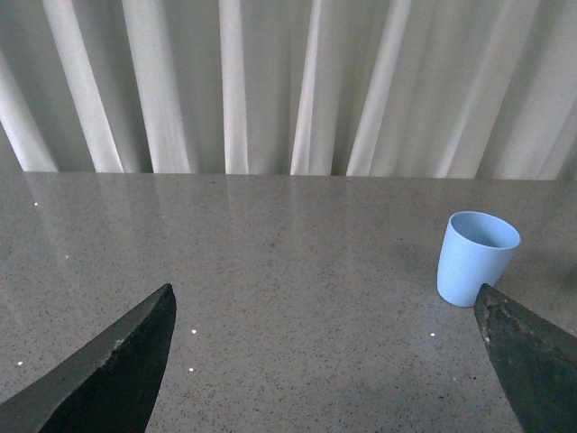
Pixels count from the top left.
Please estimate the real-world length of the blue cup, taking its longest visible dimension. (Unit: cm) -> 11.4
